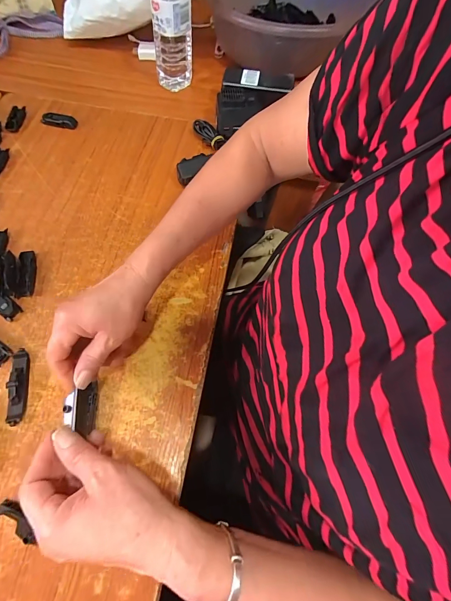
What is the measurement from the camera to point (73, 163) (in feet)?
1.555

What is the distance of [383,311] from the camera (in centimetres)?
21.4

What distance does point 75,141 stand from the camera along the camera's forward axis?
0.495 meters

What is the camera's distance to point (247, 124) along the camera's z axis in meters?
0.337

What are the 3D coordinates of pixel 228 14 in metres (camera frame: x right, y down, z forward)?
(0.001, -0.538, 0.530)

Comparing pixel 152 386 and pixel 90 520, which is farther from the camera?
pixel 152 386

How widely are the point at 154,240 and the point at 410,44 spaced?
243 millimetres

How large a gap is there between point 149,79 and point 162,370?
0.583 meters

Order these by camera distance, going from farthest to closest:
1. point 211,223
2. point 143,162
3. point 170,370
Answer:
point 143,162, point 170,370, point 211,223

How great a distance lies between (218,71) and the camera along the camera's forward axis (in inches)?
23.93

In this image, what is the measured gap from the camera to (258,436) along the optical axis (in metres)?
0.388

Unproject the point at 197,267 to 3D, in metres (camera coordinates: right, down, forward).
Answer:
(-0.045, -0.050, 0.428)

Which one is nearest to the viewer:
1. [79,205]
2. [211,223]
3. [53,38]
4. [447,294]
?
[447,294]

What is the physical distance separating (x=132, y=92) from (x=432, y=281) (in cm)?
62.1

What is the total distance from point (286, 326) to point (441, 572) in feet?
0.510

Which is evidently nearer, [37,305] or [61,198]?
[37,305]

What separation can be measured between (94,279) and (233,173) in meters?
0.231

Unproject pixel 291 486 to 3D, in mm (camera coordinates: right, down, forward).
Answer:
(59, 177, 332)

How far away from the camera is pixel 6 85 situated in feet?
1.741

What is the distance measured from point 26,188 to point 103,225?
15.2 centimetres

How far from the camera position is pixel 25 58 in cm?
57.7

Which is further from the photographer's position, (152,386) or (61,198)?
(61,198)

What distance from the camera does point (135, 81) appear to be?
57.0cm
